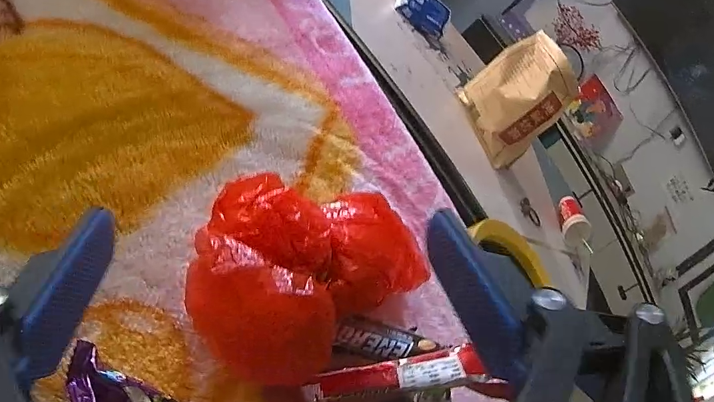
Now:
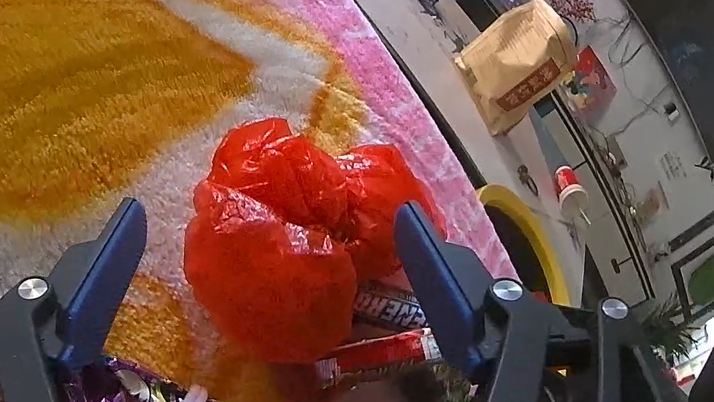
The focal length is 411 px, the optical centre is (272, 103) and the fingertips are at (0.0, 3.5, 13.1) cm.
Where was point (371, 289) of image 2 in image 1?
[354, 323]
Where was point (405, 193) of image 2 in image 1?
[390, 239]
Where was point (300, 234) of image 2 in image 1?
[285, 276]
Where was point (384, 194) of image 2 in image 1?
[367, 240]
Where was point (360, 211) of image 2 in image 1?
[343, 255]
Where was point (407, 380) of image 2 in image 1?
out of view
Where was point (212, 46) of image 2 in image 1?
[215, 97]
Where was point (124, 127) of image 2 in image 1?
[134, 175]
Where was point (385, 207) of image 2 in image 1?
[369, 251]
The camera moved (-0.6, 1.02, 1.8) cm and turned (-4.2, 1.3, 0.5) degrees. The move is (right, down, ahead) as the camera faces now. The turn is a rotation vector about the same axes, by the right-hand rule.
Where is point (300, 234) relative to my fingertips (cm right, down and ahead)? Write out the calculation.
Match in image 1: (285, 276)
Lens distortion: small
Corrected for the turn = (285, 276) rotated by (4.2, -1.3, -0.5) degrees = (277, 241)
Disparity in x = 277 − 300 = -23 px
Pixels from centre = 277 − 272 = 5 px
Depth = (focal length × move right − pixels from centre × move ahead) / disparity = (411 × (-0.6) − 5 × 1.8) / (-23) = (-246.6 − 9) / (-23) = -255.6 / (-23) = 11.1 cm
Right of the camera ≈ 0.8 cm
Down from the camera ≈ 3.7 cm
From the fingertips = (right, down, depth) − fingertips = (0.8, 3.7, 11.1) − (0.0, 3.5, 13.1) = (0.8, 0.2, -2.0) cm
If I closed now, would that point be between the fingertips? yes
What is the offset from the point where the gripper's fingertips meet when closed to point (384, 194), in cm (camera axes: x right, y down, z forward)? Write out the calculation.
Match in image 1: (367, 240)
Lens distortion: small
Corrected for the turn = (367, 240) rotated by (4.2, -1.3, -0.5) degrees = (356, 206)
Disparity in x = 356 − 384 = -28 px
Pixels from centre = 356 − 272 = 84 px
Depth = (focal length × move right − pixels from centre × move ahead) / disparity = (411 × (-0.6) − 84 × 1.8) / (-28) = (-246.6 − 151.2) / (-28) = -397.8 / (-28) = 14.2 cm
Right of the camera ≈ 4.1 cm
Down from the camera ≈ 3.3 cm
From the fingertips = (right, down, depth) − fingertips = (4.1, 3.3, 14.2) − (0.0, 3.5, 13.1) = (4.1, -0.2, 1.1) cm
If I closed now, would that point be between the fingertips? maybe
